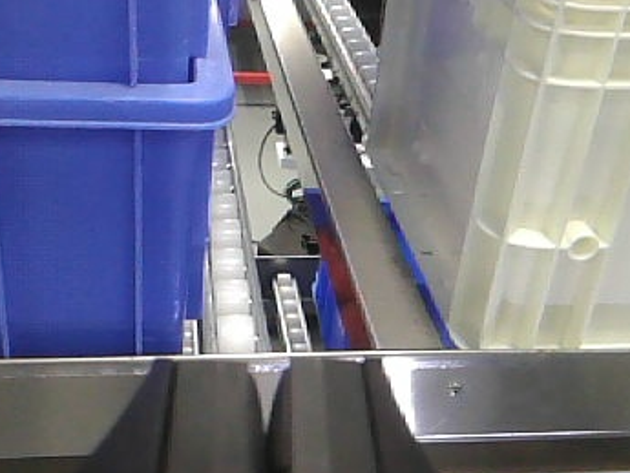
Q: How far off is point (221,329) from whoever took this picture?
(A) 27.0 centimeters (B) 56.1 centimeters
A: (B) 56.1 centimeters
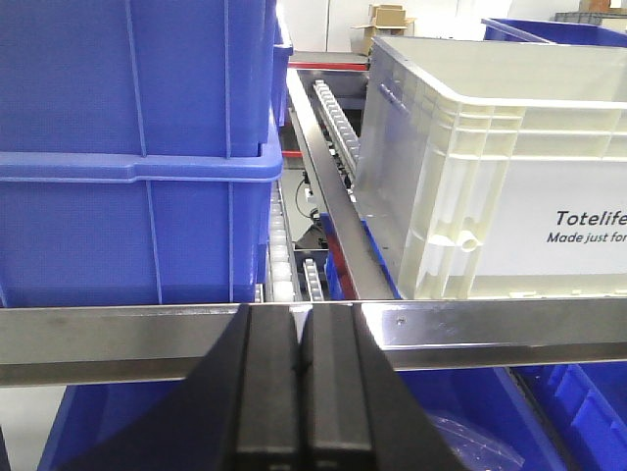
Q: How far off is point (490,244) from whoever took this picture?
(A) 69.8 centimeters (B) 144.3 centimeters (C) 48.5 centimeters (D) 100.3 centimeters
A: (C) 48.5 centimeters
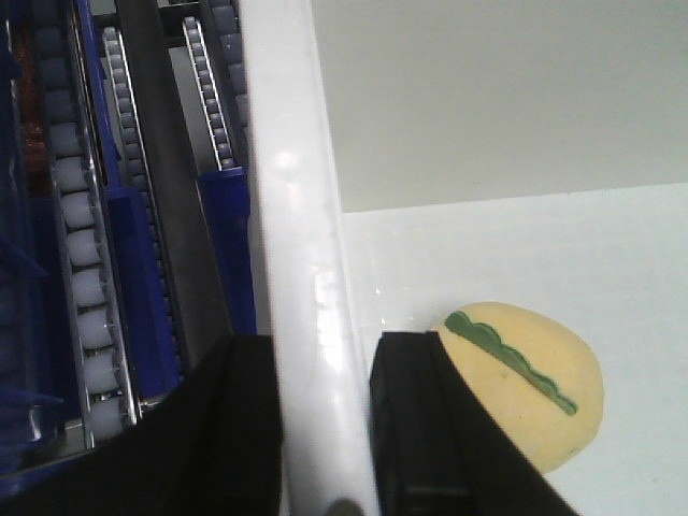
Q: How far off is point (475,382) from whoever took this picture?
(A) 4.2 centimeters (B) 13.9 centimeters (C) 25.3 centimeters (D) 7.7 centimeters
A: (C) 25.3 centimeters
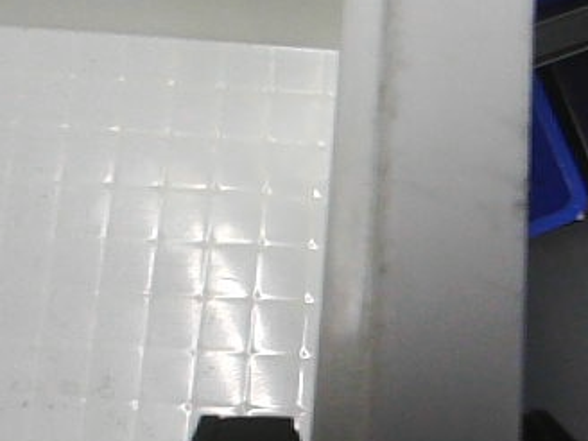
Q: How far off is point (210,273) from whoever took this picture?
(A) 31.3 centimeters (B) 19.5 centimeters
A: (A) 31.3 centimeters
